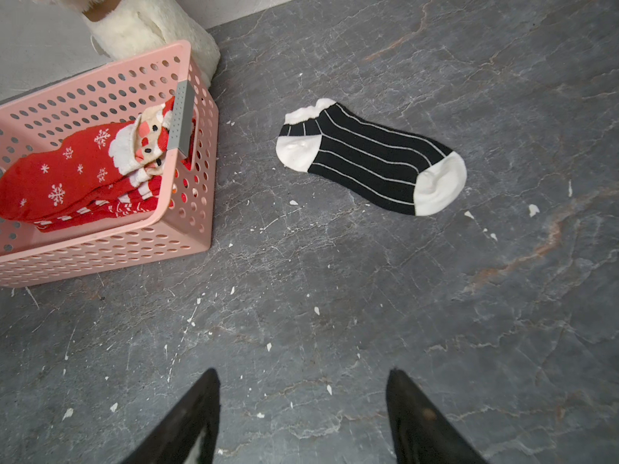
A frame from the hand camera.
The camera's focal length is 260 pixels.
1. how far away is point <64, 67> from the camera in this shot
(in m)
Around 0.498 meters.
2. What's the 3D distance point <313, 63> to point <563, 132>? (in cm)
Around 27.7 centimeters.
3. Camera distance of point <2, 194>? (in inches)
Around 11.6 inches.
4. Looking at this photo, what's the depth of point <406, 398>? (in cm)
Around 7.9 centimeters.
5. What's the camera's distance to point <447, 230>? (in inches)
Around 8.9 inches.
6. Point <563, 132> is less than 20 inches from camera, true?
Yes.
